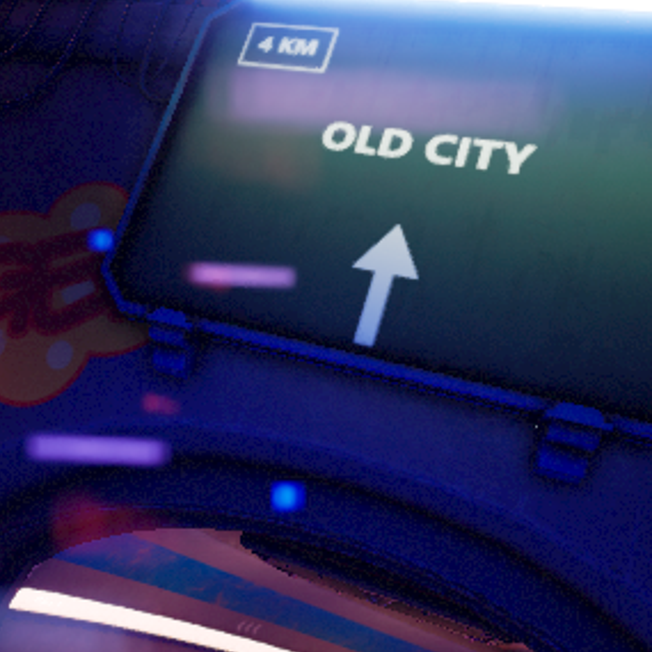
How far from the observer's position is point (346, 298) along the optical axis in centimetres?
980

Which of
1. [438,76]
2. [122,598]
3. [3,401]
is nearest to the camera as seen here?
[3,401]

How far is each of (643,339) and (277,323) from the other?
4224mm

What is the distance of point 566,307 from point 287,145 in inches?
172

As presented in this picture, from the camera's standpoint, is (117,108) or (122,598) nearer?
(117,108)

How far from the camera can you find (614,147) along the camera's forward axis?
10.3m

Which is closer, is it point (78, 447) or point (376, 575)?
point (78, 447)

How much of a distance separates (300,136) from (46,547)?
9.55 metres

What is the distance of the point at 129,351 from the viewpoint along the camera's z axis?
10.5 m

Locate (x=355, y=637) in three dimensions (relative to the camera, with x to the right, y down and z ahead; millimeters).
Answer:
(971, 12957, 30816)

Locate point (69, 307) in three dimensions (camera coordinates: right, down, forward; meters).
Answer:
(-4.02, -0.28, 10.83)

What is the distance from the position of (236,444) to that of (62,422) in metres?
2.59

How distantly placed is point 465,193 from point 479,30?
106 inches

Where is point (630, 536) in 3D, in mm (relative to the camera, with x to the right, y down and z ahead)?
(3295, 2399, 9050)

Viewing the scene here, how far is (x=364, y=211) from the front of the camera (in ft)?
33.7

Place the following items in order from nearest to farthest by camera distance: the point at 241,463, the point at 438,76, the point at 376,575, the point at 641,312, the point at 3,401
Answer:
the point at 641,312
the point at 3,401
the point at 438,76
the point at 241,463
the point at 376,575

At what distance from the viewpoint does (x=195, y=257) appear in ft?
33.6

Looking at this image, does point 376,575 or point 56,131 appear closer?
point 56,131

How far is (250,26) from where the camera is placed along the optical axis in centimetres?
1180

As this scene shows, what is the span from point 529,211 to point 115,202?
20.1ft

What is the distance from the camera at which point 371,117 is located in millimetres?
10870

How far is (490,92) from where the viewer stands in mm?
10832

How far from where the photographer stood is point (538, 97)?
35.2 feet
